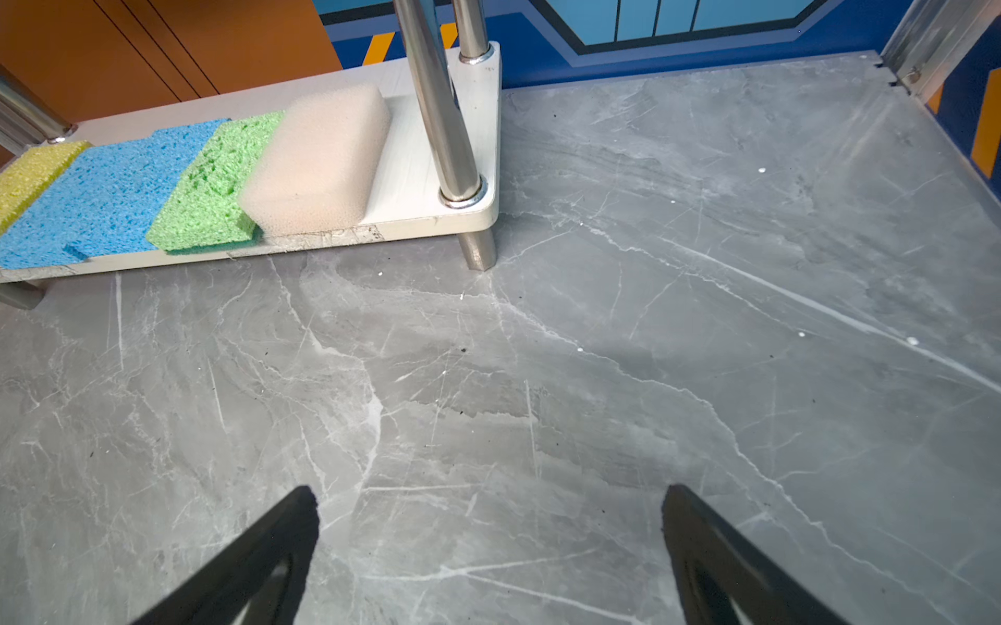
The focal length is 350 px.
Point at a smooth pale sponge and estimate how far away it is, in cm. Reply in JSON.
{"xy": [307, 189], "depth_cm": 20.6}
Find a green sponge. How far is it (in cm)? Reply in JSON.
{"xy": [199, 220], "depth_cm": 22.0}
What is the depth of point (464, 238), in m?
0.239
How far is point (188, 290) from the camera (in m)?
0.316
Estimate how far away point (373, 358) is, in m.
0.247
